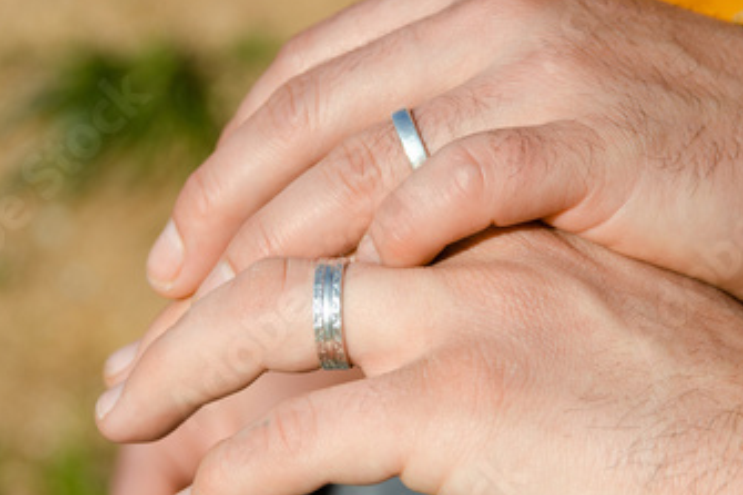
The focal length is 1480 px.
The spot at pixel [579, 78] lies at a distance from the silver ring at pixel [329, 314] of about seven centimetres.
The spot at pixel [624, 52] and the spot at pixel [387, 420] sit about nine centimetres from each other.
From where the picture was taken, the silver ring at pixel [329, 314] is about twenty-nine centimetres away.
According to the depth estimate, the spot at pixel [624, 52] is thirty-one centimetres from the camera.
